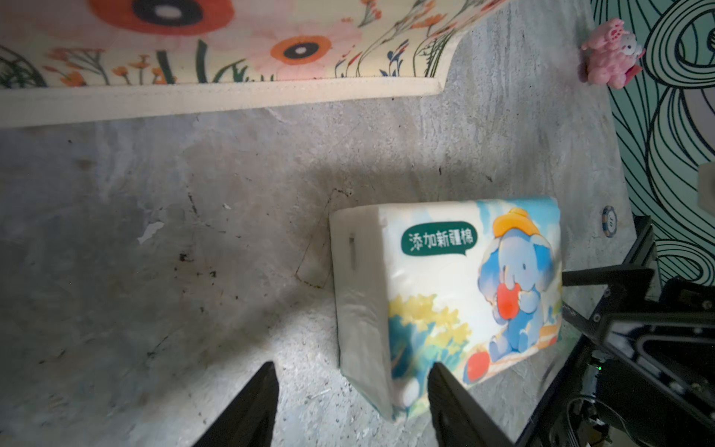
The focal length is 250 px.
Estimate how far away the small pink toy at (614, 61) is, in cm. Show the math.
Real size ≈ 7.1 cm
Endpoints: (591, 33), (629, 80)
Size in the image = sqrt((629 - 591)^2 + (80 - 33)^2) = 60 px
Distance = focal length * real size / size in the image = 250 * 7.1 / 60 = 29.6 cm
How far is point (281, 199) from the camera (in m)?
0.14
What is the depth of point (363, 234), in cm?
11.6
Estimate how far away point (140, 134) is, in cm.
10.9
